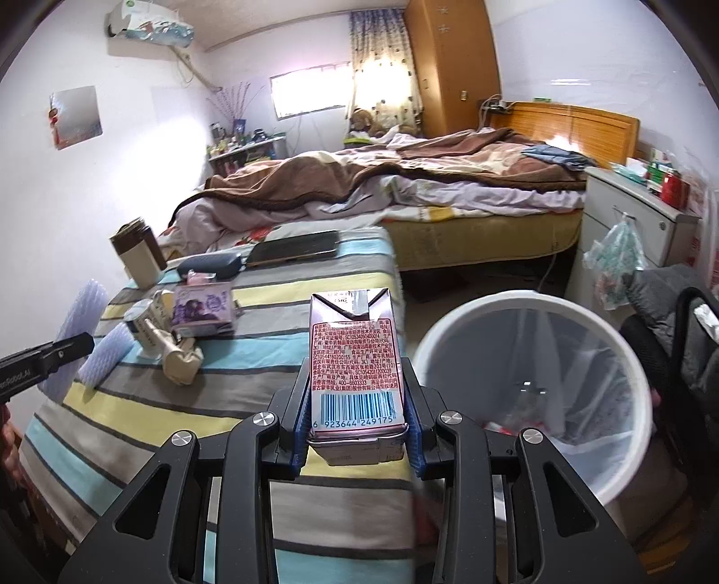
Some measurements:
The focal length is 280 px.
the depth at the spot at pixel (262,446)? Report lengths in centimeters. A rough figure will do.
about 7 cm
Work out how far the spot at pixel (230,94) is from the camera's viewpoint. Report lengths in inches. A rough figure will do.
about 84 in
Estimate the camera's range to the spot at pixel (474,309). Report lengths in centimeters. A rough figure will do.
about 27 cm
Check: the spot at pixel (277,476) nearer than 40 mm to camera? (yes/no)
no
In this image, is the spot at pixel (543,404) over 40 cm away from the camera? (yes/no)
no
